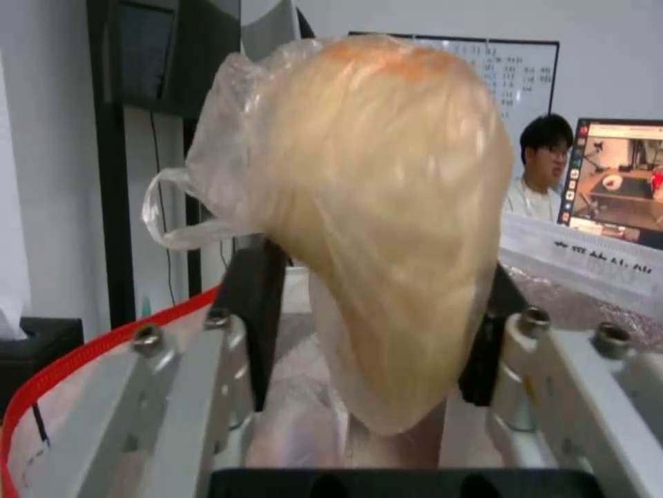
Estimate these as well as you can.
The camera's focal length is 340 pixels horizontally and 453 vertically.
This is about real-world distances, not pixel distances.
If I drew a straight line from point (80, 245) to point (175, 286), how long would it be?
It comes to 0.536 meters.
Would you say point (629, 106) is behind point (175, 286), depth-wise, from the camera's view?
Yes
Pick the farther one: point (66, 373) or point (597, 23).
My answer is point (597, 23).
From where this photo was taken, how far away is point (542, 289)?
0.241 meters from the camera.
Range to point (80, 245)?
I'd estimate 0.782 meters.
